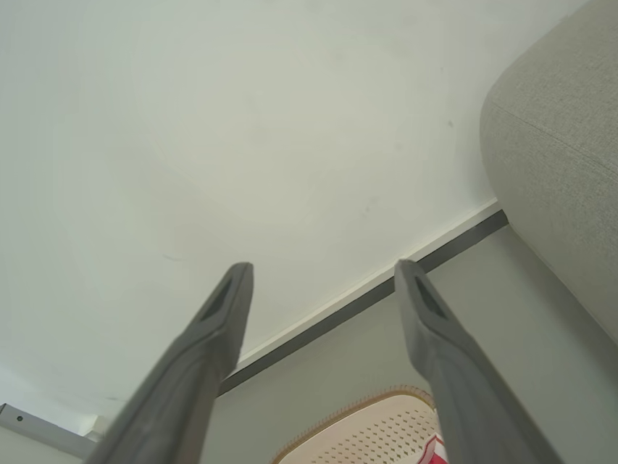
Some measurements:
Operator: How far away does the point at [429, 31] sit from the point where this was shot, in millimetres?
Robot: I'd say 503 mm.
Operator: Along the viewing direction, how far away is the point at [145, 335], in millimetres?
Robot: Close to 793 mm.
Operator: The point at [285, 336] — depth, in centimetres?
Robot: I'd estimate 82.5 cm.
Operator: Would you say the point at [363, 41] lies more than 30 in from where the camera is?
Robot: No
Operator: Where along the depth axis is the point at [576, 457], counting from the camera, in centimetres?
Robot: Approximately 38.8 cm.
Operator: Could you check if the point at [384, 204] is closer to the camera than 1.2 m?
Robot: Yes
